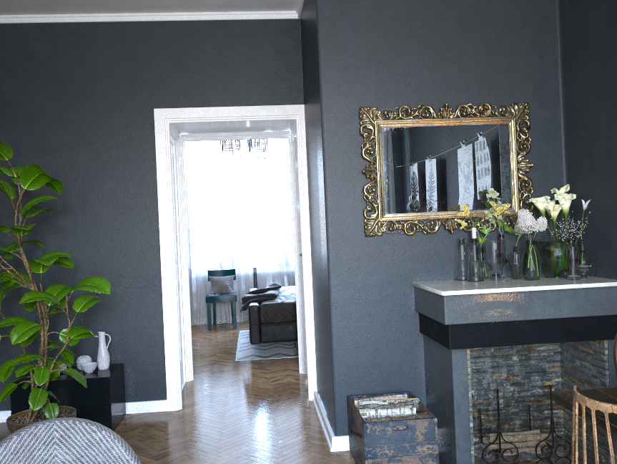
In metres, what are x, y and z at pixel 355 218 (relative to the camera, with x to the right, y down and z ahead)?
(0.28, -0.08, 3.79)

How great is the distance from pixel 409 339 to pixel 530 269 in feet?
2.67

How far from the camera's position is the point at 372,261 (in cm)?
380

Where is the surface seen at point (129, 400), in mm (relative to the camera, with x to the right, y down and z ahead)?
(-1354, 1271, 4785)

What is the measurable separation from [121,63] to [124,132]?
52cm

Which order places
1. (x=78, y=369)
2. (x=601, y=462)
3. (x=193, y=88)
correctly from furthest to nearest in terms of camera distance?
(x=193, y=88), (x=78, y=369), (x=601, y=462)

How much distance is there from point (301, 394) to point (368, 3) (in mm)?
2988

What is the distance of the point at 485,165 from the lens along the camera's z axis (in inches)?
151

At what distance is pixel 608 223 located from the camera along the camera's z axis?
3.47m

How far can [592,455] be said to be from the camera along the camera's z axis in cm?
348

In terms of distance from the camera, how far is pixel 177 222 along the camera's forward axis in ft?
18.5

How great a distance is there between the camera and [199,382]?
5.65 m

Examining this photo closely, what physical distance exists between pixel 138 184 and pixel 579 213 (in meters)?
3.08

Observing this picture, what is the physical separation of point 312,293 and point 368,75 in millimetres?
1800

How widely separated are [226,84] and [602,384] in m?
3.28

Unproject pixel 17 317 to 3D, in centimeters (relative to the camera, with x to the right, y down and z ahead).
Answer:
(-171, 50, 373)

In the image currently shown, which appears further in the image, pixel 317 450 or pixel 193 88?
pixel 193 88

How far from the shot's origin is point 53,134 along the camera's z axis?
4740 millimetres

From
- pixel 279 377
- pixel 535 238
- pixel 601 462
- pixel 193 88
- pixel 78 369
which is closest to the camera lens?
pixel 601 462

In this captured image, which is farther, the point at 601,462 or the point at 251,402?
the point at 251,402

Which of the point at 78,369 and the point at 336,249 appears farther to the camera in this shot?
the point at 78,369

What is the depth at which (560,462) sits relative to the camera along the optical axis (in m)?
3.41

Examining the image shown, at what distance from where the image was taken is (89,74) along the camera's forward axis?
477 cm
